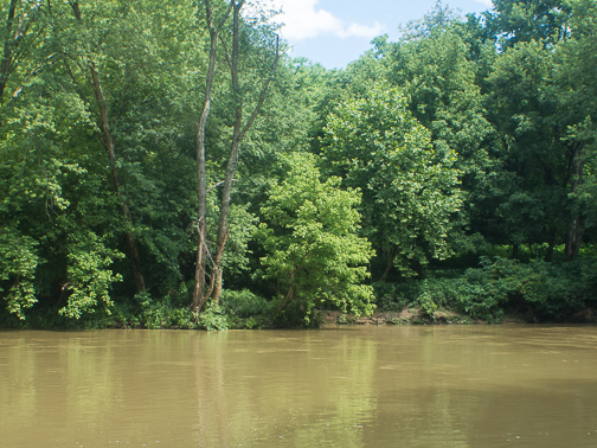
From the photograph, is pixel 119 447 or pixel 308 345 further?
pixel 308 345

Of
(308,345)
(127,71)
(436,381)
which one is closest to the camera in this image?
(436,381)

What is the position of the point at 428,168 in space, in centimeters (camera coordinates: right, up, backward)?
(508, 217, -3024)

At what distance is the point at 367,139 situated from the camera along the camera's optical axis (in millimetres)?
30164

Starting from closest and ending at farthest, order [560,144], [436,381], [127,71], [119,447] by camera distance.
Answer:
[119,447] < [436,381] < [127,71] < [560,144]

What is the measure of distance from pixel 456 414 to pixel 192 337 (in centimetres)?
1370

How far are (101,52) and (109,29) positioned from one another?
2.68ft

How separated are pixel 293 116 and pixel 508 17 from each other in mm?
15219

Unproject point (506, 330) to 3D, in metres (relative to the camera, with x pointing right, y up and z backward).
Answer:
(6.70, -3.44, -24.94)

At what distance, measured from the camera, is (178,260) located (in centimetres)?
2790

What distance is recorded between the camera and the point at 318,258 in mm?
24838

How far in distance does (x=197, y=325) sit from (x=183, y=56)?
31.7 ft

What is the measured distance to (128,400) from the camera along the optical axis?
10078mm

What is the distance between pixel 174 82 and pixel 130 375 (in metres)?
15.9

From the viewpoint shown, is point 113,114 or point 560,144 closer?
point 113,114

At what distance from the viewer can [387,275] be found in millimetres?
32193

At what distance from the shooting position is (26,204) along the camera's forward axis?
83.7ft

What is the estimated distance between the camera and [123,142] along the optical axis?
27002 mm

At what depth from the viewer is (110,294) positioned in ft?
89.3

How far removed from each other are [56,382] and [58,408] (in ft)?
8.57

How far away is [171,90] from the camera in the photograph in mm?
26921

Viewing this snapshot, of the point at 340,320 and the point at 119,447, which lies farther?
the point at 340,320

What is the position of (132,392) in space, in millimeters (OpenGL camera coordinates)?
(-2406, -2434, -10737)
